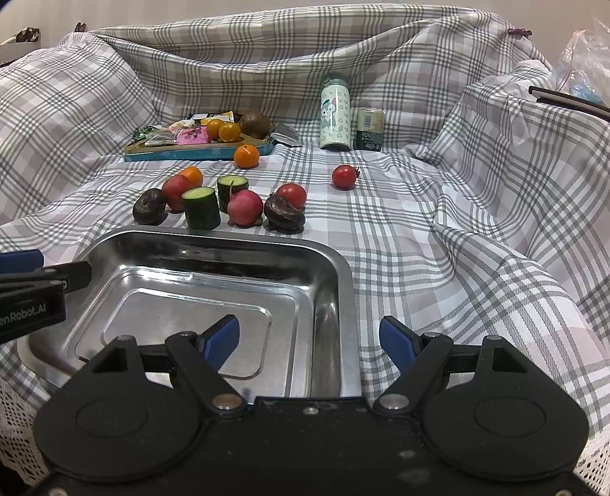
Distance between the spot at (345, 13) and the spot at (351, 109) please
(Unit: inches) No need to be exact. 9 in.
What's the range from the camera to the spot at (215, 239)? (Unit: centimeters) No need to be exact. 25 cm.
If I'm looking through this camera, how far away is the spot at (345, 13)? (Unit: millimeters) 452 mm.
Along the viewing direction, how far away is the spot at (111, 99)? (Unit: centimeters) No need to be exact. 45 cm.
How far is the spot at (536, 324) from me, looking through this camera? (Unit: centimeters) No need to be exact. 11 cm.
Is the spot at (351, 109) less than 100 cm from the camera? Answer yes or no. Yes.
